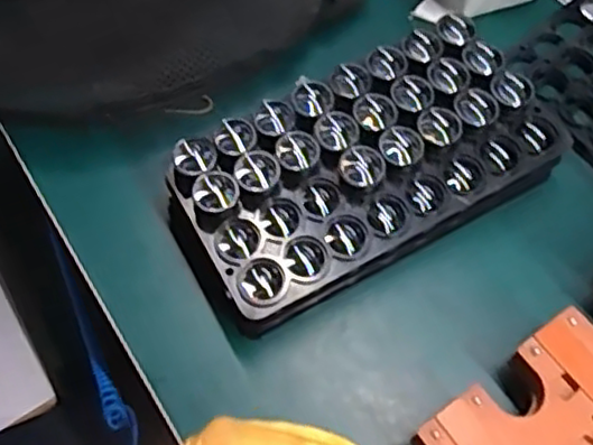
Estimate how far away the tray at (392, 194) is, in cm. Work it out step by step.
Edges: (186, 259), (524, 75)
Real size ≈ 20.4 cm
Size in pixels = √((524 - 186)² + (259 - 75)²) = 385 px
Focal length ≈ 720 px
Distance from the camera = focal length × real size / size in pixels = 720 × 20.4 / 385 = 38.2 cm
